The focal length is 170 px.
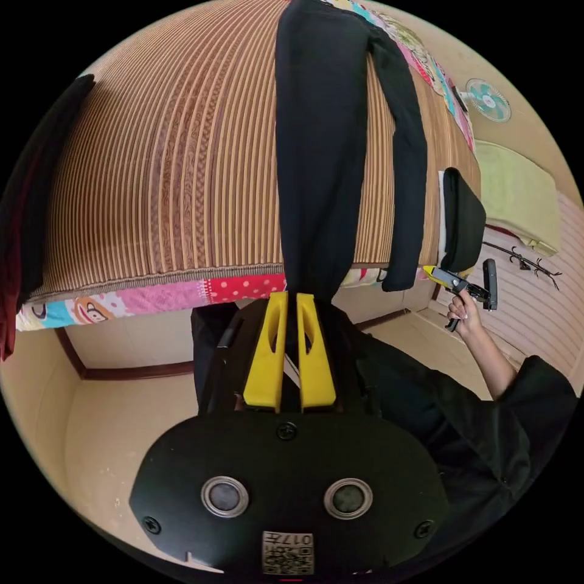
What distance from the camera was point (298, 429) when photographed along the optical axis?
0.047 metres

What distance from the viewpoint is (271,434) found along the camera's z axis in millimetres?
45

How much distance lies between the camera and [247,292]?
25.2 cm

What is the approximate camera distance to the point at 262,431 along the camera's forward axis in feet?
0.150

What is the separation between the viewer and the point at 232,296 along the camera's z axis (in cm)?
24.7

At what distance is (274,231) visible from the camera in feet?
0.726

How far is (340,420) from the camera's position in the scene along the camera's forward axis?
4.9 cm

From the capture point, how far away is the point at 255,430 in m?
0.046
